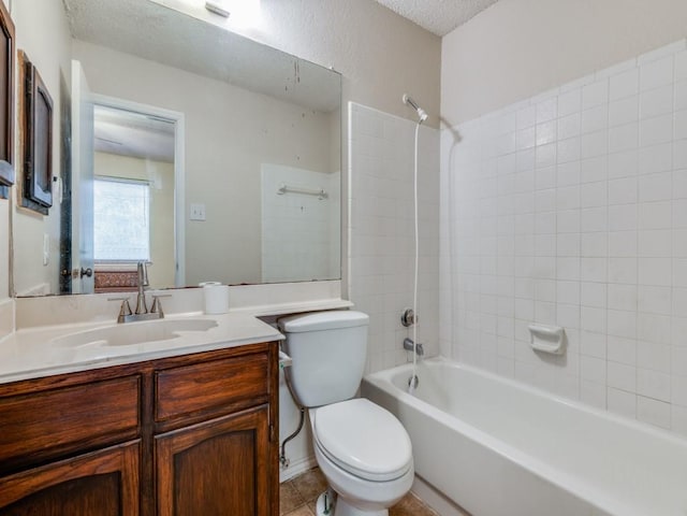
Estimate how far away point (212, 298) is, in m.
1.396
